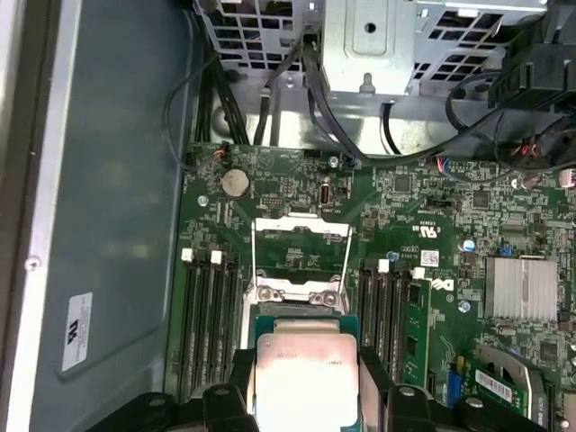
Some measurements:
[INFO] estimated depth of the finned heatsink at (520, 287): 25 centimeters.
[INFO] estimated depth of the cpu cover at (301, 224): 22 centimeters.
[INFO] estimated depth of the spot at (505, 185): 26 centimeters.
[INFO] estimated depth of the spot at (198, 61): 27 centimeters.
